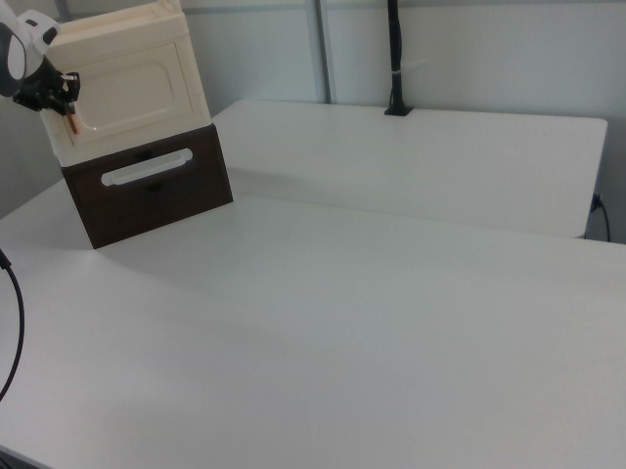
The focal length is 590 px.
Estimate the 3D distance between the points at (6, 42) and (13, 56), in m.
0.021
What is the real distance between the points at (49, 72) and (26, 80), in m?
0.045
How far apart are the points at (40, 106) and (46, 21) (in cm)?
19.3
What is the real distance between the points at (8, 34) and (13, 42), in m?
0.013
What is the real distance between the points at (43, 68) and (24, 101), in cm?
11.6
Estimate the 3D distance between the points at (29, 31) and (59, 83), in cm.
11.9
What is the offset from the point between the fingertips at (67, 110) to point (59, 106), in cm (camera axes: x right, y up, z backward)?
-1.0, 0.6, 2.0
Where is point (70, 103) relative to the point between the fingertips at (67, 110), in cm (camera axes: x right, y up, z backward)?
2.0, 0.9, 3.3
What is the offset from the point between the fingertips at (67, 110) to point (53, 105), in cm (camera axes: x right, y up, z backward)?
-1.0, 0.2, 4.8
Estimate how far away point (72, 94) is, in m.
1.162
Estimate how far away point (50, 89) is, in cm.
112.1
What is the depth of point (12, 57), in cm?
92.0
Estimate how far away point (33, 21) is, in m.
1.040
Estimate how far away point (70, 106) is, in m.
1.207
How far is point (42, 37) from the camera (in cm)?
103.2
